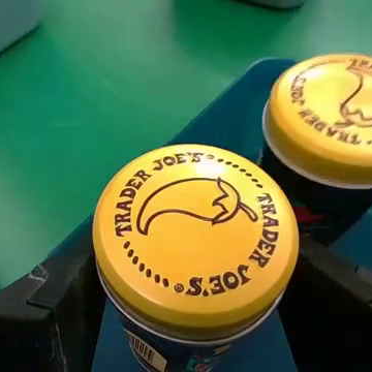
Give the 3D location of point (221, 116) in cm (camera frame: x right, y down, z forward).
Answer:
(1.8, -3.7, 17.8)

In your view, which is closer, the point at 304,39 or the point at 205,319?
the point at 205,319

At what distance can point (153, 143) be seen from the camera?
9.42 inches

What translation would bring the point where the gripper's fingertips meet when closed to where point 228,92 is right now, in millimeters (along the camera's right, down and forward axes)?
(18, -66, 63)

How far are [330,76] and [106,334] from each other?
0.514 ft

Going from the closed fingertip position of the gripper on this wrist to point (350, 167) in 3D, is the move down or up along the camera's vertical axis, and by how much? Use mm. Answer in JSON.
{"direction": "up", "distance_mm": 23}

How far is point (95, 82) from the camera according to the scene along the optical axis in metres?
0.272

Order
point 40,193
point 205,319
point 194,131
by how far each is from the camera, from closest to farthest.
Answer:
point 205,319
point 194,131
point 40,193

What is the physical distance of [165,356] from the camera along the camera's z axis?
0.085 m

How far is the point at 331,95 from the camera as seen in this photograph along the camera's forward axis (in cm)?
11.0

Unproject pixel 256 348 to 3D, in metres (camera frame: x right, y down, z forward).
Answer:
(0.036, 0.082, 0.172)

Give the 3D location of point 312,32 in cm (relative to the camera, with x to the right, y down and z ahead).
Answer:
(11.1, -13.5, 30.2)

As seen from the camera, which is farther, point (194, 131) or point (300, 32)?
point (300, 32)

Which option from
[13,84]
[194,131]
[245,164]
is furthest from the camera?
[13,84]

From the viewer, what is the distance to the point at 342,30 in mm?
303

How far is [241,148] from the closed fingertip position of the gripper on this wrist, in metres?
0.116

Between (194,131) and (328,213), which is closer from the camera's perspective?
(328,213)

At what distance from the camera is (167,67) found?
11.06 inches

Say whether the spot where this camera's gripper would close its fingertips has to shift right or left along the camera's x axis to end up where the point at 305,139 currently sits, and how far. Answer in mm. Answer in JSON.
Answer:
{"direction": "right", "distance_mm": 33}

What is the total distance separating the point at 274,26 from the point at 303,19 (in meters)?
0.028

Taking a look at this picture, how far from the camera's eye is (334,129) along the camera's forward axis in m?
0.103

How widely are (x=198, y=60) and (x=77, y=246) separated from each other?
0.779 ft

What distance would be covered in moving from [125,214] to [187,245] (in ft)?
0.054

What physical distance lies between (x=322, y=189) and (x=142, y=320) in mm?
70

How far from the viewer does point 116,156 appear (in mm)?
234

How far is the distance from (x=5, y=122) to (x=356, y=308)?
0.263m

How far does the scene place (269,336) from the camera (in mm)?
175
